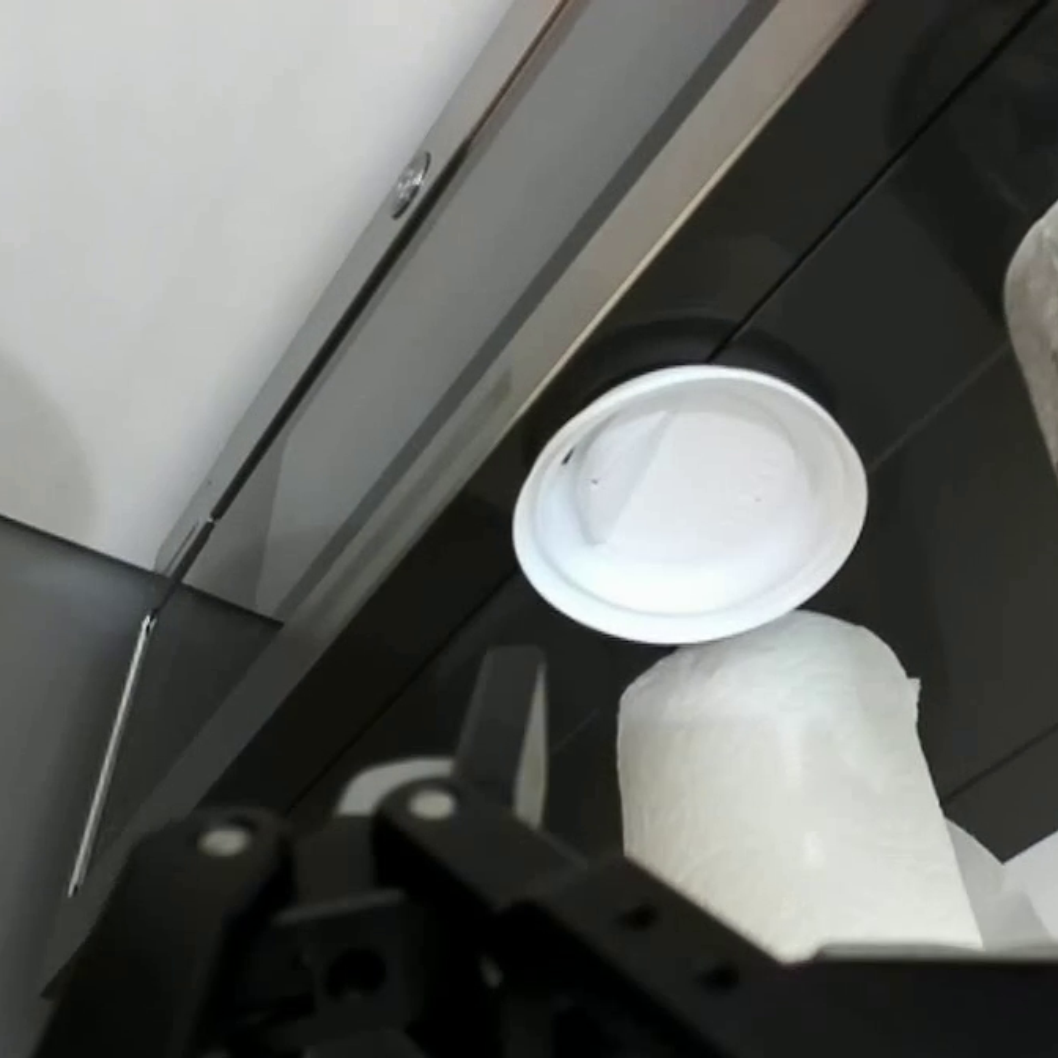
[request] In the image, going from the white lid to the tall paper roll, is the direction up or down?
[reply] Down
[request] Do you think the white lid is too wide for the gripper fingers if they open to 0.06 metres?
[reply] Yes
